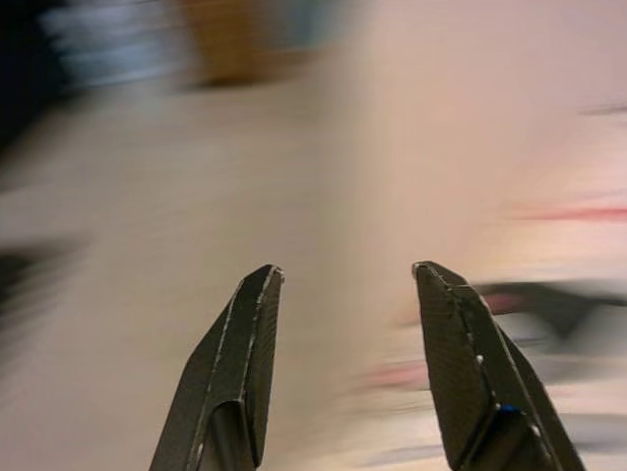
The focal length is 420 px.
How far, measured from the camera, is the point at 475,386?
7.1 centimetres

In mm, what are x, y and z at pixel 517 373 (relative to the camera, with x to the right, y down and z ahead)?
(35, 24, 71)

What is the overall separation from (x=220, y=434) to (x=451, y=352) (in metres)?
0.04

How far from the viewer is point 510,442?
6.7 cm

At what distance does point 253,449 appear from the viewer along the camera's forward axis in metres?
0.07

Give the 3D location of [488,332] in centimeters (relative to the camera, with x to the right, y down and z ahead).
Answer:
(3.2, 1.8, 7.7)

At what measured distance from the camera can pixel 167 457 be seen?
2.40 inches

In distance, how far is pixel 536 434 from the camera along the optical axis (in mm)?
63

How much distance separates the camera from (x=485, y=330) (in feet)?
0.25

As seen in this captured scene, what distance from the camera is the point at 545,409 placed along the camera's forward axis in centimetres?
6.6

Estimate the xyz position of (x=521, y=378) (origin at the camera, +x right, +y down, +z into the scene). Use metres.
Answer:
(0.035, 0.024, 0.070)

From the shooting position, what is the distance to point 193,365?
0.07 meters

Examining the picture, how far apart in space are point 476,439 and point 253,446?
0.04m

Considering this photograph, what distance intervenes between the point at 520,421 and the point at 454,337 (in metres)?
0.02

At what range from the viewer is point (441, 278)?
9.4 centimetres
